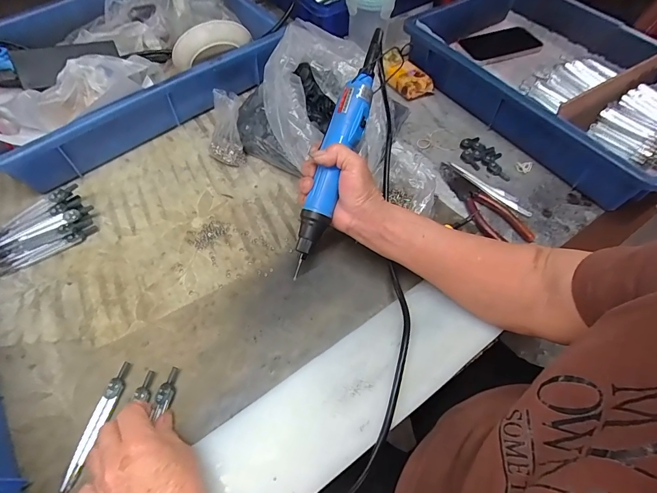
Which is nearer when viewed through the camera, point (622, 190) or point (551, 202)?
point (622, 190)

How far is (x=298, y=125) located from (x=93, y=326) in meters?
0.326

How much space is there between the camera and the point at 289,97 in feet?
1.544

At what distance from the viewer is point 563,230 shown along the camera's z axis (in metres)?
0.453

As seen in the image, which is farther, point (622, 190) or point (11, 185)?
point (11, 185)

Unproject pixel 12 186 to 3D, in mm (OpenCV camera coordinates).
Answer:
(-414, -79, 479)

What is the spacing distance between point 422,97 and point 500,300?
0.371 metres

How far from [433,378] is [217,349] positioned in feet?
0.724

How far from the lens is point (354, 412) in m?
0.342

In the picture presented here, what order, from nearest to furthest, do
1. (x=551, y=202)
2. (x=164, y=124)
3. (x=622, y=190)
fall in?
(x=622, y=190) < (x=551, y=202) < (x=164, y=124)

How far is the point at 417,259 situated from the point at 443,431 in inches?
7.33

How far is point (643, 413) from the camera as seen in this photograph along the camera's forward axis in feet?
0.653

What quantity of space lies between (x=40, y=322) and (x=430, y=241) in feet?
1.374

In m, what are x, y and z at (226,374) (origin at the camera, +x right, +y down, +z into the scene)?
(-0.102, 0.129, 0.366)

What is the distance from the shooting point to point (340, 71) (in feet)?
1.489

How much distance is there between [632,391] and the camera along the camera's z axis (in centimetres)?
21.6

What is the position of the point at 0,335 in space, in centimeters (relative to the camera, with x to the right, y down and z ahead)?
(-33.9, 9.3, 37.9)

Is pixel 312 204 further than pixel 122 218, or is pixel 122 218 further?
pixel 122 218

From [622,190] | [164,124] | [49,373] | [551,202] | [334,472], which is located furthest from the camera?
[164,124]

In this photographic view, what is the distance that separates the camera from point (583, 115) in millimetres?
486

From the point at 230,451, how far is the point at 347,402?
112mm

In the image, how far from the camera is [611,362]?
0.234 m

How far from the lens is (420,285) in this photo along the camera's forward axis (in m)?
0.405
